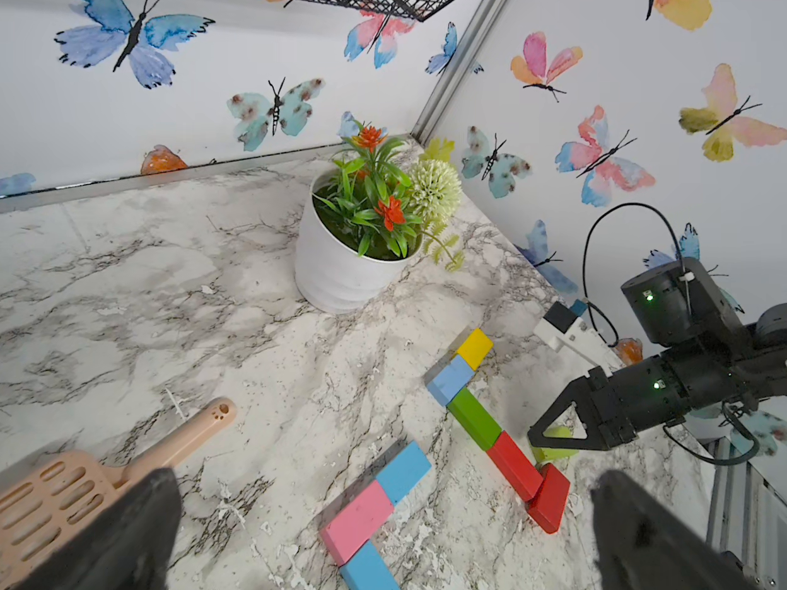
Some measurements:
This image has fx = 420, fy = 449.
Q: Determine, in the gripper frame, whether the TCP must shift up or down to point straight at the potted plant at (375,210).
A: Down.
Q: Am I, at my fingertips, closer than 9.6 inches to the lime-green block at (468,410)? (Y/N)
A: N.
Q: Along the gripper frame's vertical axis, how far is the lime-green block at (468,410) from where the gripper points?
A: Down by 10.9 inches.
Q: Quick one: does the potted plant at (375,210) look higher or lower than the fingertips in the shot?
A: Higher.
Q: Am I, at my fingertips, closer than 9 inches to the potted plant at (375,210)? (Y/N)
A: N.
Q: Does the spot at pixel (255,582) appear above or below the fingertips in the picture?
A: Below.
